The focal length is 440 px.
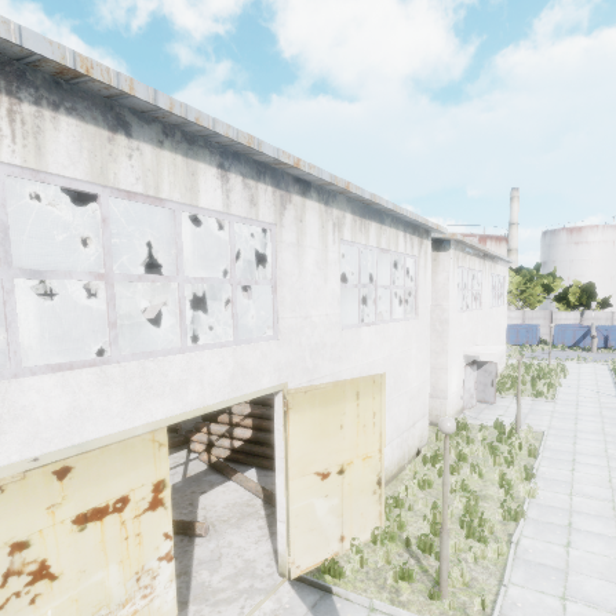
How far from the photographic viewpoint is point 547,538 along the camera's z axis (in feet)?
31.8

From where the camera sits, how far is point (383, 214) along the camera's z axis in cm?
1235

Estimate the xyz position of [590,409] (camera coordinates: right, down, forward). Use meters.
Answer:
(13.93, 5.06, 20.92)

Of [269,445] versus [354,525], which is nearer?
[354,525]

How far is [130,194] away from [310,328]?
4502 mm

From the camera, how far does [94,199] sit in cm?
1320

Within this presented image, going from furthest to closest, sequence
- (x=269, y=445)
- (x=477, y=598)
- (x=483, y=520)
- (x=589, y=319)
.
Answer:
(x=589, y=319), (x=269, y=445), (x=483, y=520), (x=477, y=598)

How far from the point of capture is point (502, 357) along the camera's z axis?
31038 mm

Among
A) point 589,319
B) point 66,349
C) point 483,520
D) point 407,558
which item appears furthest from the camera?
point 589,319

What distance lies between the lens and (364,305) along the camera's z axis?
1737 centimetres

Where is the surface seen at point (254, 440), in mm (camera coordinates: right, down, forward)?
(-1793, 4468, 14473)

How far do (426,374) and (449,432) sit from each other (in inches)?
333

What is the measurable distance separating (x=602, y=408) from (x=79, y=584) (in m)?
23.9

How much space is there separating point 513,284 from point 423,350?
47.4m

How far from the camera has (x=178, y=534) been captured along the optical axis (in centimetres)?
1006

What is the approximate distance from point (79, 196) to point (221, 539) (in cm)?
1050

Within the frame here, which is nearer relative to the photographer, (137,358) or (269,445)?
(137,358)

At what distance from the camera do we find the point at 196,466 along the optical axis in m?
14.5

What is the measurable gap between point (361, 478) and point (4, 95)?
8643 millimetres

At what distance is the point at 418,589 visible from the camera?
8.05 meters

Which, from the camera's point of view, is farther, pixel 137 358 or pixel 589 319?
pixel 589 319

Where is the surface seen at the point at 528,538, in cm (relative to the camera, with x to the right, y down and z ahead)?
(518, 541, 973)

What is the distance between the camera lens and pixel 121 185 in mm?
5532
